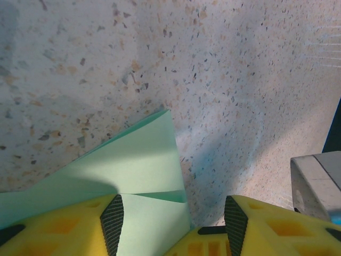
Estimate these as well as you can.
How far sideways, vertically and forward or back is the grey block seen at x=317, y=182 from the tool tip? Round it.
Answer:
Right 0.06 m, up 0.01 m, back 0.00 m.
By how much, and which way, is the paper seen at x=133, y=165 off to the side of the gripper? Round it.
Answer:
Left 0.02 m.
